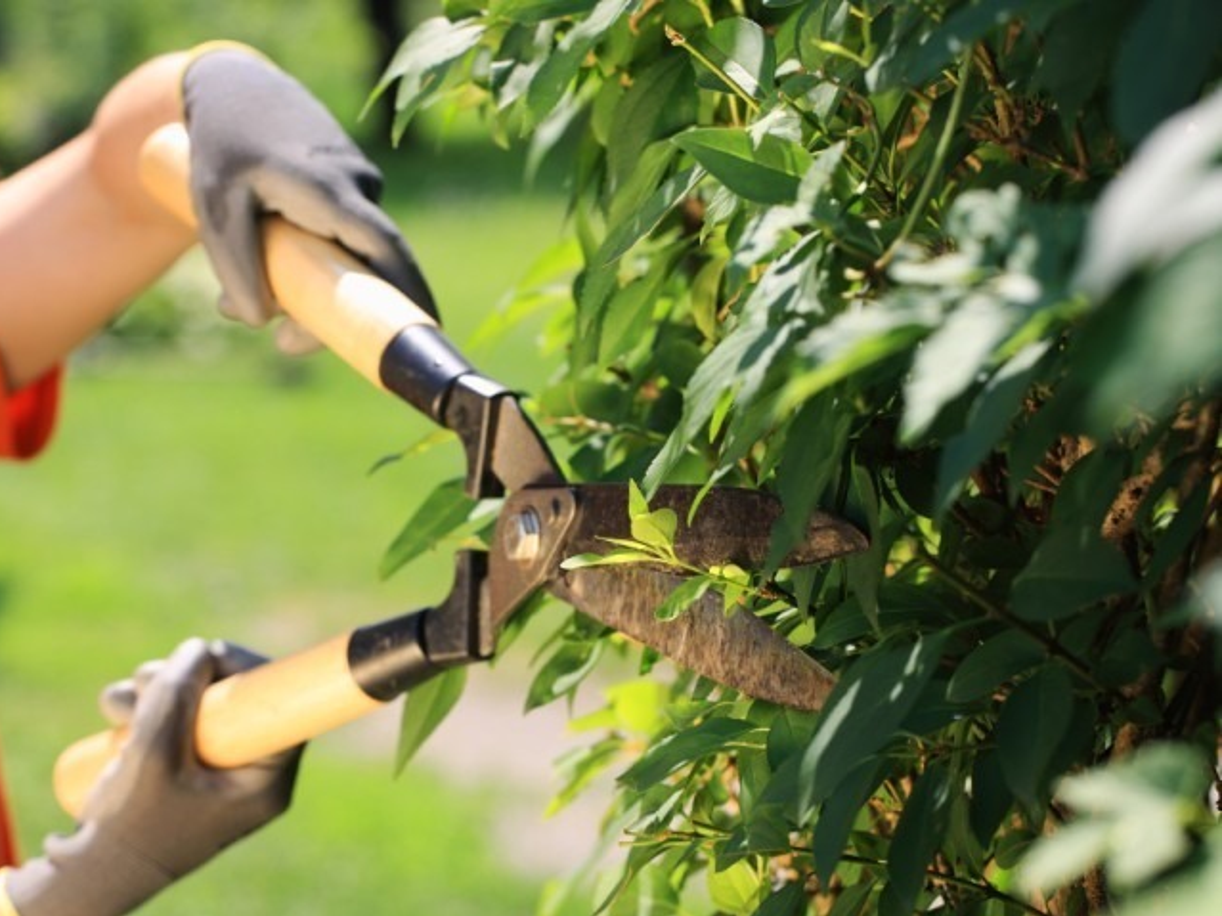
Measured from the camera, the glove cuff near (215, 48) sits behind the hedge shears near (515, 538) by 37 centimetres.
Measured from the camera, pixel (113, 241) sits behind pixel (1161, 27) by 91 centimetres.
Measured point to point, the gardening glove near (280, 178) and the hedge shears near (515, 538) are 31 centimetres apart.
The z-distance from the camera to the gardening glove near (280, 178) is 174 centimetres.
